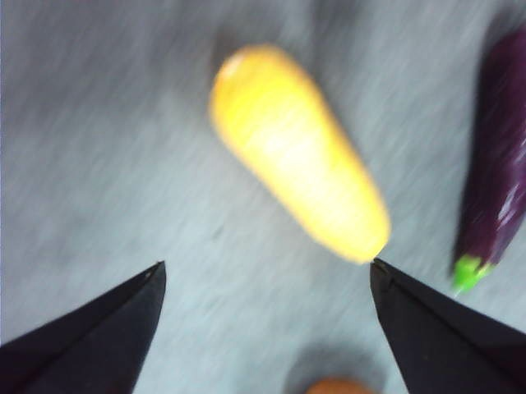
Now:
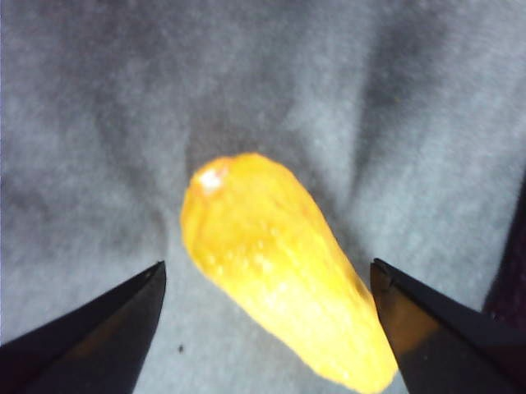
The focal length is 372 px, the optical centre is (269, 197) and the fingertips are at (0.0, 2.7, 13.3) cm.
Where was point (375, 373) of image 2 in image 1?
[368, 232]
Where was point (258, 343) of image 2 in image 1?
[277, 232]
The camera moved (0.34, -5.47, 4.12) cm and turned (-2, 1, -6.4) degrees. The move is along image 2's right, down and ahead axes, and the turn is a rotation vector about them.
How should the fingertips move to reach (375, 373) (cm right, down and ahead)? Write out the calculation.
Match in image 1: (368, 232)
Lens distortion: small
With the camera's turn undone = (368, 232) rotated by (2, -1, 6.4) degrees = (357, 229)
Disparity in y = 229 - 373 = -144 px
Pixels from centre = 229 - 197 = 32 px
Depth = (focal length · move down - pixels from centre · move ahead) / disparity = (372 · (-5.47) - 32 · 4.12) / (-144) = (-2034.84 - 131.84) / (-144) = -2166.68 / (-144) = 15.0 cm
Right of the camera = (x - centre x) · depth / focal length = (375 - 269) · 15.0 / 372 = 4.3 cm
Down from the camera = (y - centre y) · depth / focal length = (373 - 197) · 15.0 / 372 = 7.1 cm
Offset = (right, down, depth) - fingertips = (4.3, 7.1, 15.0) - (0.0, 2.7, 13.3) = (4.3, 4.4, 1.7) cm
Would closing now pinch that exact spot? no
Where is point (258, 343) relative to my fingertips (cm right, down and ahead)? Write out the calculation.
Match in image 1: (277, 232)
Lens distortion: small
With the camera's turn undone = (277, 232) rotated by (2, -1, 6.4) degrees = (267, 219)
Disparity in y = 219 - 343 = -124 px
Pixels from centre = 219 - 197 = 22 px
Depth = (focal length · move down - pixels from centre · move ahead) / disparity = (372 · (-5.47) - 22 · 4.12) / (-124) = (-2034.84 - 90.64) / (-124) = -2125.48 / (-124) = 17.1 cm
Right of the camera = (x - centre x) · depth / focal length = (258 - 269) · 17.1 / 372 = -0.5 cm
Down from the camera = (y - centre y) · depth / focal length = (343 - 197) · 17.1 / 372 = 6.7 cm
Offset = (right, down, depth) - fingertips = (-0.5, 6.7, 17.1) - (0.0, 2.7, 13.3) = (-0.5, 4.0, 3.8) cm
Would closing now pinch that exact spot? no
